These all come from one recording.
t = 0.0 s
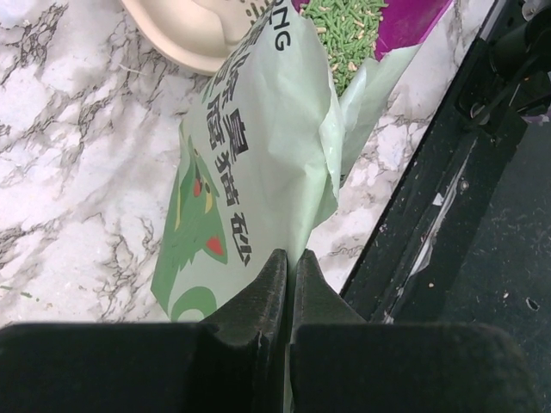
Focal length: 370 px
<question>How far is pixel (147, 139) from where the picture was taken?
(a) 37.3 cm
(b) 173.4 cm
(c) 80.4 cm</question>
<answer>(a) 37.3 cm</answer>
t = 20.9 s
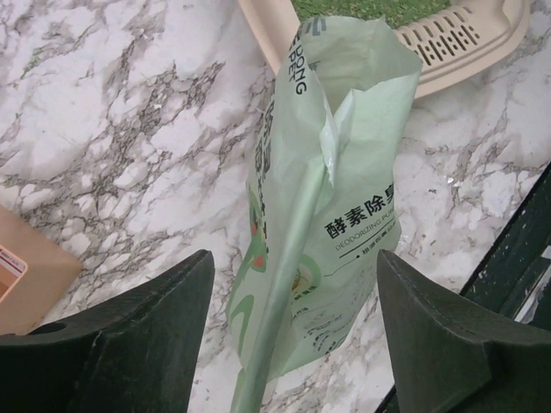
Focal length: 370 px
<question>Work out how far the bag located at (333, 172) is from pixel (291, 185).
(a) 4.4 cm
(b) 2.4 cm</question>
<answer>(b) 2.4 cm</answer>
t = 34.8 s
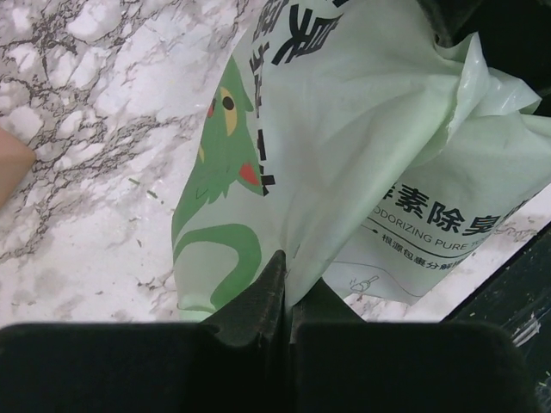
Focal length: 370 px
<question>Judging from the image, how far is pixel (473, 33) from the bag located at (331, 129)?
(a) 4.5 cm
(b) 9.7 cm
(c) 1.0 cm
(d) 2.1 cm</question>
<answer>(a) 4.5 cm</answer>
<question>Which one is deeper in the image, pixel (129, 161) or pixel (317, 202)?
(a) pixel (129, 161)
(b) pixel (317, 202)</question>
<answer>(a) pixel (129, 161)</answer>
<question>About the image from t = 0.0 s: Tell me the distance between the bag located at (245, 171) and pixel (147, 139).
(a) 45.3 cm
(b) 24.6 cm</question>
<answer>(b) 24.6 cm</answer>
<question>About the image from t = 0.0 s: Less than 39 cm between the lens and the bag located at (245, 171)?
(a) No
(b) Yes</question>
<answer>(b) Yes</answer>
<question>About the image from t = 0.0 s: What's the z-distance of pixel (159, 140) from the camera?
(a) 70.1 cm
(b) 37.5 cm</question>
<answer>(b) 37.5 cm</answer>
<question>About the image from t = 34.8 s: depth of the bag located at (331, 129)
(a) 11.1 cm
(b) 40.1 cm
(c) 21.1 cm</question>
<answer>(a) 11.1 cm</answer>
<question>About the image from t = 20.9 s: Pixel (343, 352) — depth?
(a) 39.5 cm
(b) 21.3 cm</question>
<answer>(a) 39.5 cm</answer>
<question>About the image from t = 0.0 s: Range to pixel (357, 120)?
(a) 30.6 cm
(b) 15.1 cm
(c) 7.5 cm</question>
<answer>(b) 15.1 cm</answer>
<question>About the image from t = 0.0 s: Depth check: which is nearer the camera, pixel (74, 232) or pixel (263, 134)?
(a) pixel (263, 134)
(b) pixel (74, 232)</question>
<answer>(a) pixel (263, 134)</answer>
